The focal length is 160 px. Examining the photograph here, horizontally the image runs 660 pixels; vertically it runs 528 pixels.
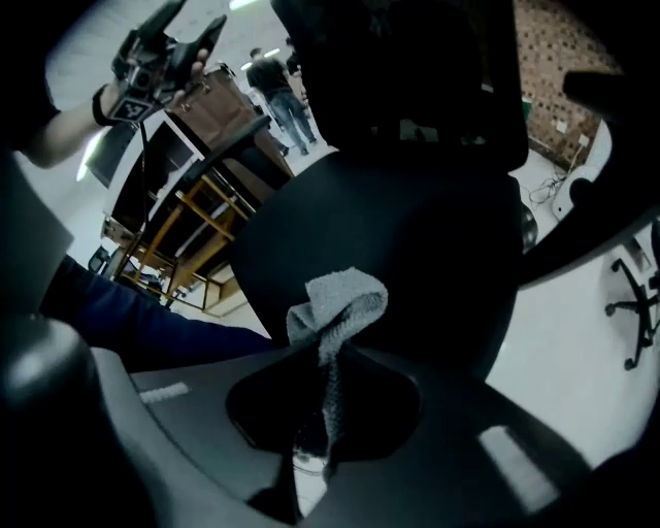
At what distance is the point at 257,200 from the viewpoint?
0.822m

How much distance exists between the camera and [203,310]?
0.871 meters

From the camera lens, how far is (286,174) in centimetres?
78.4

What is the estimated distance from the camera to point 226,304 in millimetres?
906

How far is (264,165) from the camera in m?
0.688

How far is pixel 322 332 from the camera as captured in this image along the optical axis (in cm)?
10.4

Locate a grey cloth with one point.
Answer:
[337,302]

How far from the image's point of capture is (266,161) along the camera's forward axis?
681mm

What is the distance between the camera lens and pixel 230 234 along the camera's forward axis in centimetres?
59.3

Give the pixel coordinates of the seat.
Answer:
(413, 227)
